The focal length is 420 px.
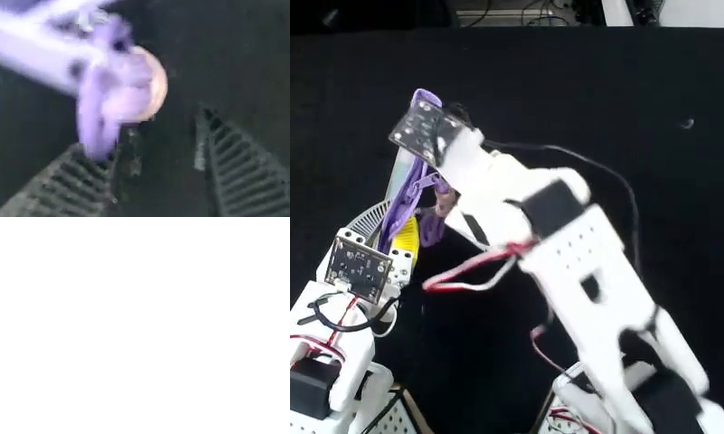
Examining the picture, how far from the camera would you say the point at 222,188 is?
105 millimetres

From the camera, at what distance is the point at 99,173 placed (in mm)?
96

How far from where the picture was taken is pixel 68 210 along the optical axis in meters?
0.084

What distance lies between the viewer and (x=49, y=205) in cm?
8.5
